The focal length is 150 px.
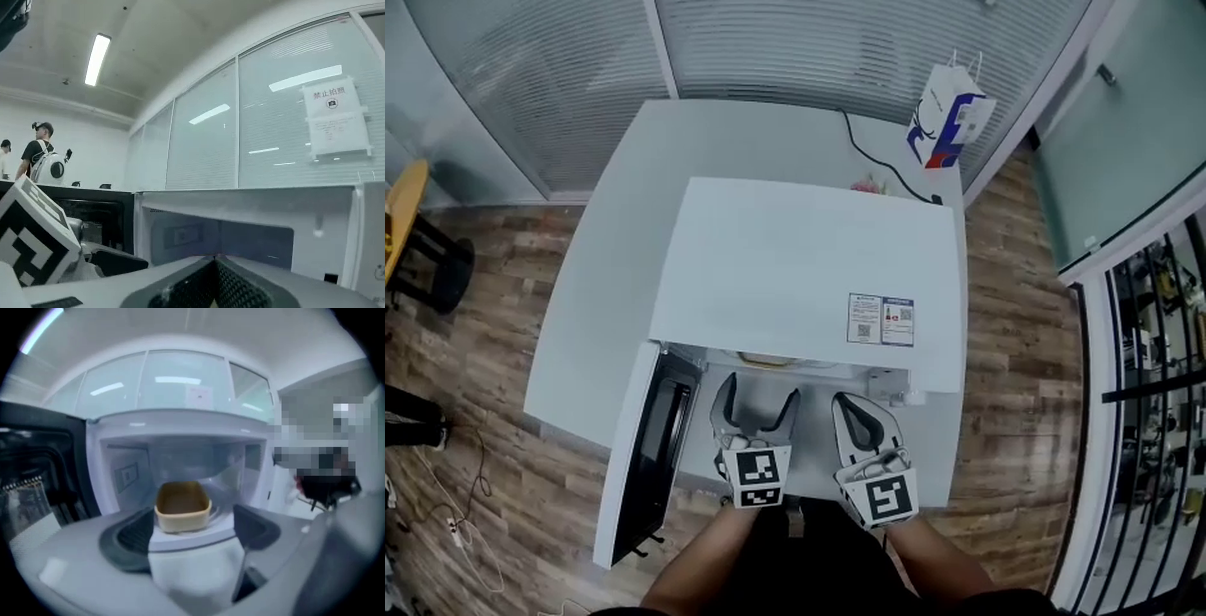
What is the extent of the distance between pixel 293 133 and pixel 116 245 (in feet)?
3.274

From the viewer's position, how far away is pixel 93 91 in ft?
11.175

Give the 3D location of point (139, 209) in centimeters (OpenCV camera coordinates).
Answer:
(-10.8, 10.7, 28.6)

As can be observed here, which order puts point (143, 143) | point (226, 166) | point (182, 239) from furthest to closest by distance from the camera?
point (143, 143) → point (226, 166) → point (182, 239)

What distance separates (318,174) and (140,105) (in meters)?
3.732

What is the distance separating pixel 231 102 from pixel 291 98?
1.755 feet

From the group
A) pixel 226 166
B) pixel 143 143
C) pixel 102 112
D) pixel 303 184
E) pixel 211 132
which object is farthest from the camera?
pixel 102 112

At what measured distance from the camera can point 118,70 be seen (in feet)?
10.265

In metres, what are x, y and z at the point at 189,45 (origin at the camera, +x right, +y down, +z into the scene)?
(-0.097, -1.839, 2.395)

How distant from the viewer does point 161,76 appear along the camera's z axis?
293.5 cm

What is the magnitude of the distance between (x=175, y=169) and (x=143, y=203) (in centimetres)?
151.5

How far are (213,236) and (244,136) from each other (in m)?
0.863

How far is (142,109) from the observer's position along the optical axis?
132.92 inches

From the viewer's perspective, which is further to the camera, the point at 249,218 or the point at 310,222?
the point at 249,218

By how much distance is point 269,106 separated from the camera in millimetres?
990

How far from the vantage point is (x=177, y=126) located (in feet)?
6.497

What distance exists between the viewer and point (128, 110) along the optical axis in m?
3.854

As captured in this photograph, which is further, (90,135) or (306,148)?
(90,135)

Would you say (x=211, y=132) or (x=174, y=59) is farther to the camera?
(x=174, y=59)

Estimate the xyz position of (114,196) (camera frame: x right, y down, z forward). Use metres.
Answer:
(-0.150, 0.076, 0.271)

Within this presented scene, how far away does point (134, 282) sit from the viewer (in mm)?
57

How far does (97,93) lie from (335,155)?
14.556 feet

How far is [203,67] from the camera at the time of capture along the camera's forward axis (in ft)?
6.036
